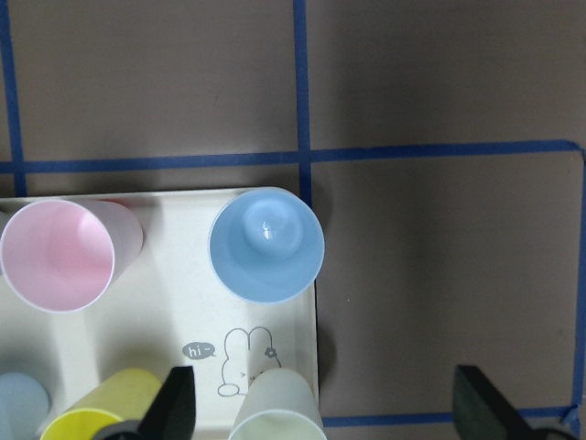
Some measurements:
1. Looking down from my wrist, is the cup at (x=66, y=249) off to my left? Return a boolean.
True
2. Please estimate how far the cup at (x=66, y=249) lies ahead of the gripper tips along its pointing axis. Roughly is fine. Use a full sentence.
Measured along the approach axis, the fingertips are short of the cup at (x=66, y=249) by 18 cm.
